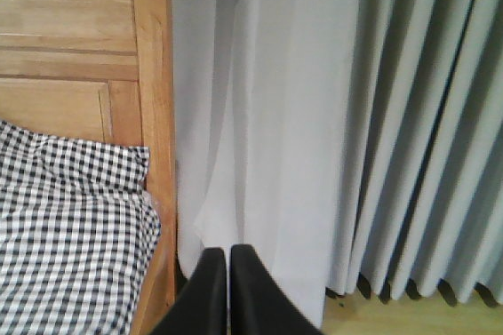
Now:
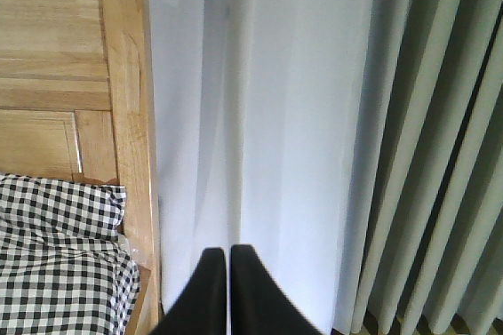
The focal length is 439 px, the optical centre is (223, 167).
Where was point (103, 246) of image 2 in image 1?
[130, 196]
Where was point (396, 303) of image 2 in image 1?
[386, 266]
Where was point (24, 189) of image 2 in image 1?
[64, 148]
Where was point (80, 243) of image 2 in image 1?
[111, 192]
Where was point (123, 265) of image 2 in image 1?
[147, 213]
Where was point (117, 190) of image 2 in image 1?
[142, 150]
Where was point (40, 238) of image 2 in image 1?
[78, 187]
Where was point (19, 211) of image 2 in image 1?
[60, 165]
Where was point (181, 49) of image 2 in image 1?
[197, 31]
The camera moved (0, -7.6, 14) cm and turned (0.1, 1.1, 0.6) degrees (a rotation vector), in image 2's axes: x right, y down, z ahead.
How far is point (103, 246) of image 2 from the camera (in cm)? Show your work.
In image 1: (130, 196)
Lens distortion: small
With the camera's turn undone = (130, 196) rotated by (-0.1, -1.1, -0.6) degrees = (121, 198)
Parallax in y = 198 - 246 = -48 px
Pixels from centre = 198 - 167 = 31 px
Depth = (focal length * move down - pixels from centre * move ahead) / parallax = (439 * (-7.6) - 31 * 14) / (-48) = (-3336.4 - 434) / (-48) = -3770.4 / (-48) = 78.5 cm
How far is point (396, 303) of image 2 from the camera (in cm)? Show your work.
In image 1: (386, 266)
Lens distortion: small
With the camera's turn undone = (386, 266) rotated by (-0.1, -1.1, -0.6) degrees = (378, 264)
Parallax in y = 264 - 303 = -39 px
Pixels from centre = 264 - 167 = 97 px
Depth = (focal length * move down - pixels from centre * move ahead) / parallax = (439 * (-7.6) - 97 * 14) / (-39) = (-3336.4 - 1358) / (-39) = -4694.4 / (-39) = 120.4 cm
